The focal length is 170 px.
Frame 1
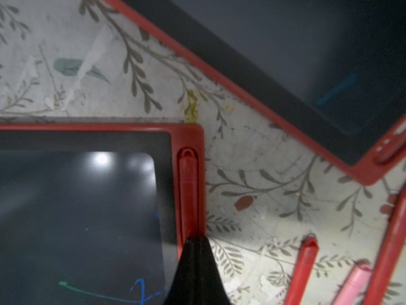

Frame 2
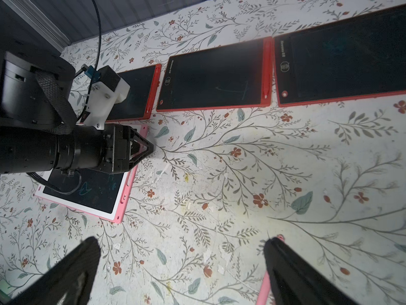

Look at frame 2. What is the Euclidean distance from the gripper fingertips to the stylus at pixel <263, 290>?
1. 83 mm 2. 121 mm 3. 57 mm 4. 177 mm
4.
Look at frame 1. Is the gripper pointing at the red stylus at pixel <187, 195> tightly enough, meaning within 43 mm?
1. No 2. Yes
2.
